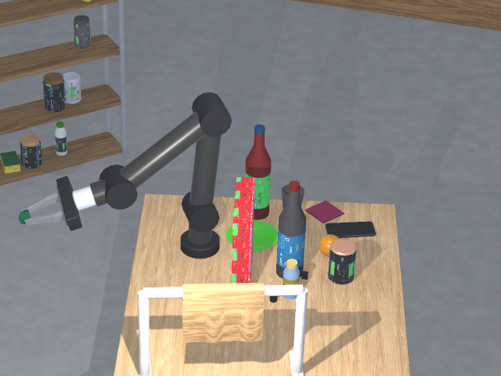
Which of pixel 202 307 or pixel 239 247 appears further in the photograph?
pixel 239 247

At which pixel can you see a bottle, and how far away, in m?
[291, 275], 3.803 m

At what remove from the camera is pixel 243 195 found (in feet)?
12.395

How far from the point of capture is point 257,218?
4.157 m

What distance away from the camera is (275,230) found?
4.089 metres

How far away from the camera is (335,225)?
162.75 inches

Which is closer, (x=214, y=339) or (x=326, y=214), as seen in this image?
(x=214, y=339)

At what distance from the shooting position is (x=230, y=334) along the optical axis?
136.98 inches

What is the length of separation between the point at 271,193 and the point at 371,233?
4.789 feet

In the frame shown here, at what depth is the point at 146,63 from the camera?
6.384 m

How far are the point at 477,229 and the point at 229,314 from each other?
2.137 metres

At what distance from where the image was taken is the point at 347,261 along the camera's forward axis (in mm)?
3860

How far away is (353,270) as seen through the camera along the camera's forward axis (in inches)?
153.45

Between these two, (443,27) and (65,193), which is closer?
(65,193)

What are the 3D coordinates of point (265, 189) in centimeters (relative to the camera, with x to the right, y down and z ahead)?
(4.5, 0.6, 410.9)

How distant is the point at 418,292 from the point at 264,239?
1137 mm

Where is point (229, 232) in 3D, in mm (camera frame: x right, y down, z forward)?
(-61, 130, 4078)

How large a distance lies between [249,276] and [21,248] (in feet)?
5.340
